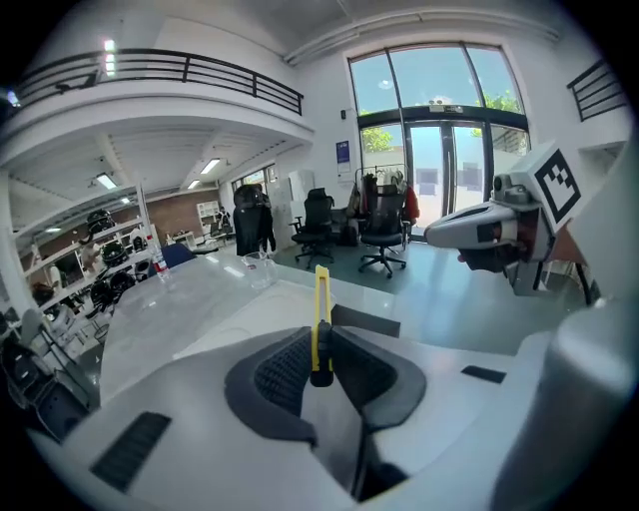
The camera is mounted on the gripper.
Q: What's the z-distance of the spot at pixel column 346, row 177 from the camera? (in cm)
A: Roughly 297.8 centimeters.
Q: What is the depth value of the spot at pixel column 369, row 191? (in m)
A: It's 2.597 meters away.
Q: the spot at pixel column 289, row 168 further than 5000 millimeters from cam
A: No.
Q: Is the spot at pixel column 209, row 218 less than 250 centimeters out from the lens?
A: No.
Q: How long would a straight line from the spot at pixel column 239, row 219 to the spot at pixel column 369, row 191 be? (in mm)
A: Close to 2404 millimeters.
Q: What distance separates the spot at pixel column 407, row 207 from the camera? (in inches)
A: 96.3 inches or so.
